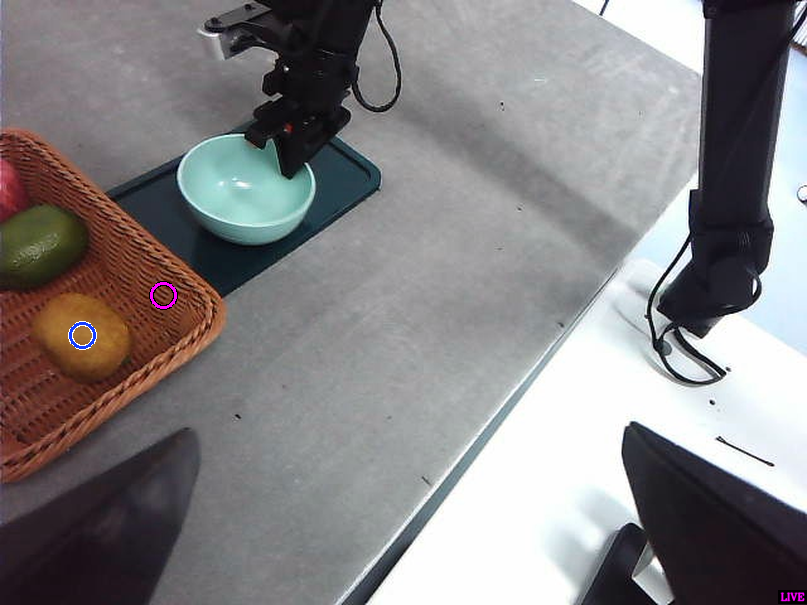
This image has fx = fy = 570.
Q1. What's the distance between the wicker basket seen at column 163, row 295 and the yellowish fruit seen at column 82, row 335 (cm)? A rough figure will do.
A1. 7 cm

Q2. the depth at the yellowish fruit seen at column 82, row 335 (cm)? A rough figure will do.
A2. 42 cm

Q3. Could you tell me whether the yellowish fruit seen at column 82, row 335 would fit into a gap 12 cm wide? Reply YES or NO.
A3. YES

